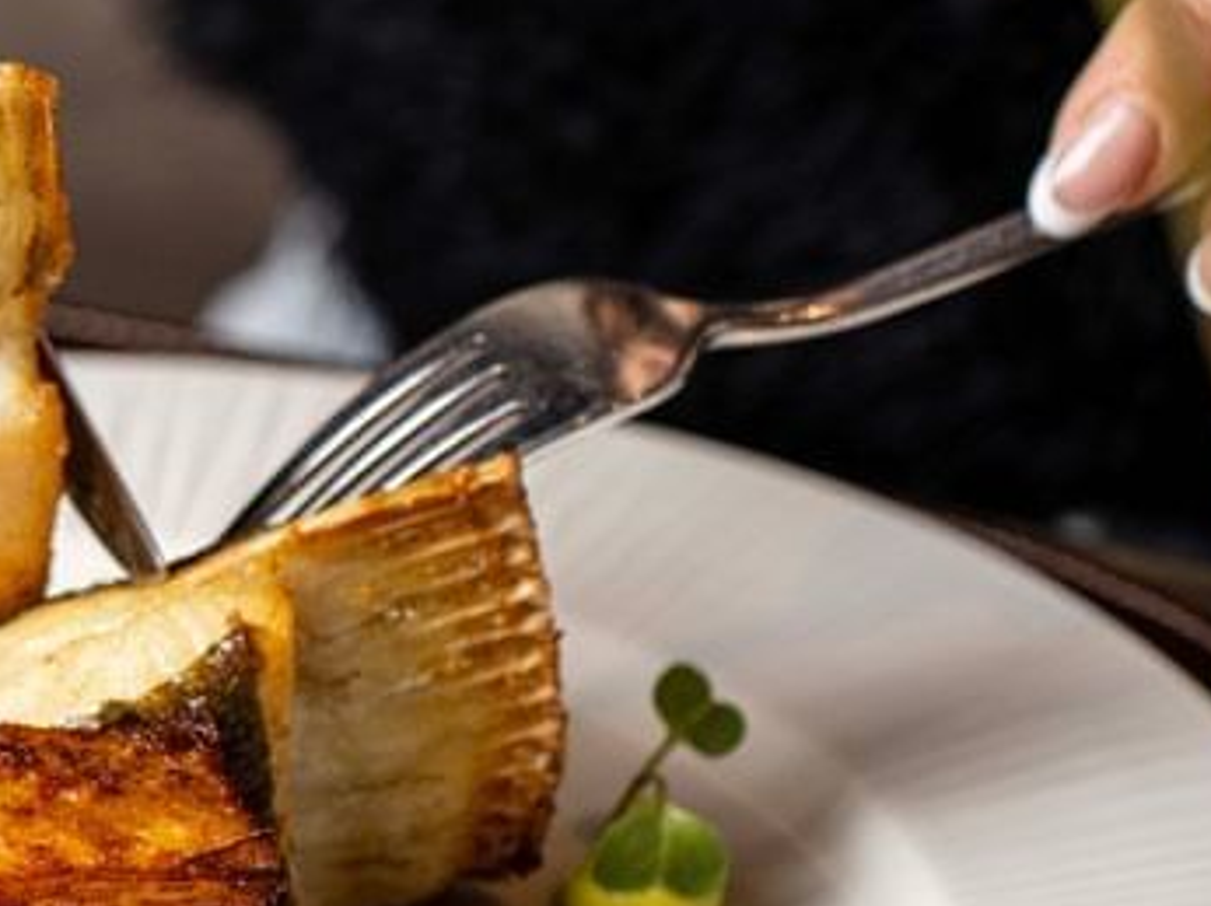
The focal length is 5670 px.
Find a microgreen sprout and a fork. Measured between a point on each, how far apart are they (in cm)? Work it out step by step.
Microgreen sprout: pixel (659, 834), depth: about 57.3 cm
Fork: pixel (589, 365), depth: about 58.8 cm
Offset across the image: about 4.8 cm
Depth offset = 58.8 - 57.3 = 1.5 cm
Total distance = sqrt(offset across the image^2 + depth offset^2) = sqrt(4.8^2 + 1.5^2) = 5.0 cm
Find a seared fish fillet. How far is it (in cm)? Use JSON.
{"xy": [355, 704], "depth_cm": 55.9}
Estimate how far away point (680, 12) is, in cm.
81.3
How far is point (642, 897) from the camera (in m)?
0.569
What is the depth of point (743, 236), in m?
0.813
